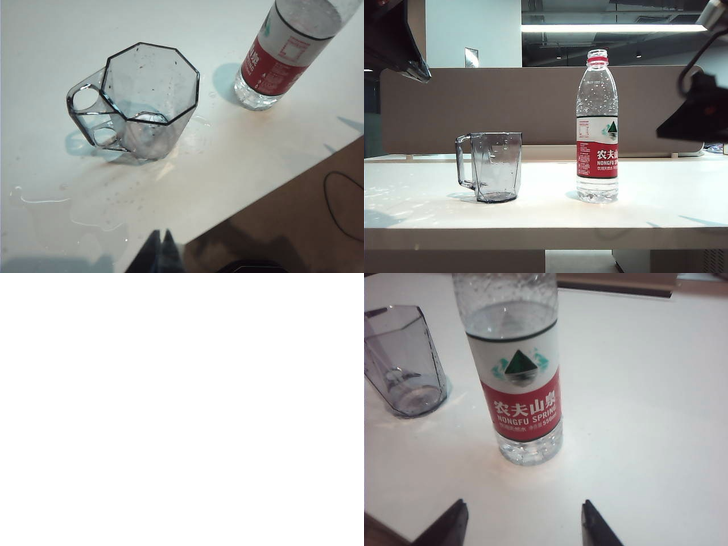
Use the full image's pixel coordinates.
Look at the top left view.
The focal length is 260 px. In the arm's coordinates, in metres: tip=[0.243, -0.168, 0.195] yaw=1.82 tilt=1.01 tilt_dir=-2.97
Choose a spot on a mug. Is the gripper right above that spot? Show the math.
Mug: at (150, 99)
Going straight down, the gripper lands at: (152, 262)
Offset right in the image ≈ -0.016 m
Offset up in the image ≈ 0.167 m
Image right, in the arm's axes = (cos(yaw), sin(yaw)) = (cos(1.82), sin(1.82)) = (-0.247, 0.969)
Image up, in the arm's axes = (-sin(yaw), cos(yaw)) = (-0.969, -0.247)
Move = offset right × image right + offset up × image up = -0.016 × (-0.247, 0.969) + 0.167 × (-0.969, -0.247) = (-0.158, -0.057) m
Target = tip + move = (0.243, -0.168) + (-0.158, -0.057) = (0.085, -0.225) m
Length of the move = √((-0.158)² + (-0.057)²) = 0.168 m
Lined up (within 0.02 m)? 0.168 ≥ 0.02, so no
